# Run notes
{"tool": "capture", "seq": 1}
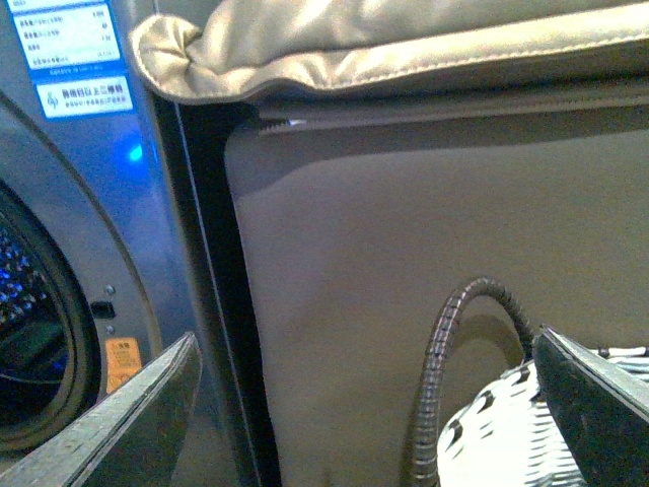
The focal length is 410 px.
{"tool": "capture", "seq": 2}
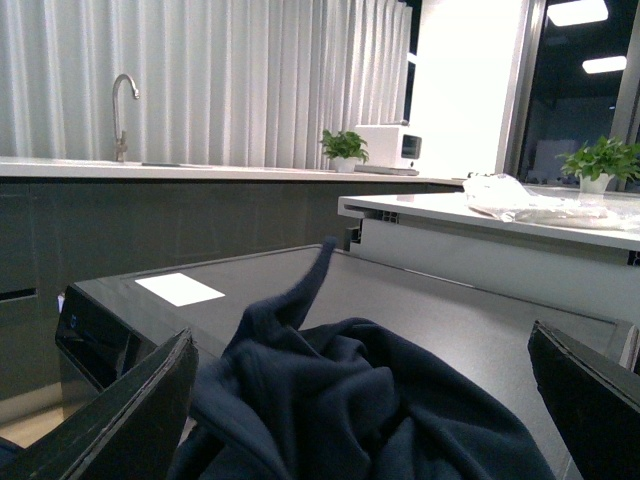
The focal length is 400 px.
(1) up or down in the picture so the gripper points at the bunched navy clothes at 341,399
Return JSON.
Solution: {"estimate": "down"}
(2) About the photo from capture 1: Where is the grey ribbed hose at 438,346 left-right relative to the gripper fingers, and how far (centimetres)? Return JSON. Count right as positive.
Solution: {"right_cm": 4.7}
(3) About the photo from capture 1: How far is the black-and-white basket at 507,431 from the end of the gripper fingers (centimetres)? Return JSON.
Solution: {"estimate_cm": 22.5}
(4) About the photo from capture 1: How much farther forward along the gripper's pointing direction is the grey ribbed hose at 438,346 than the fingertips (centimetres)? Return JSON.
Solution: {"estimate_cm": 7.1}
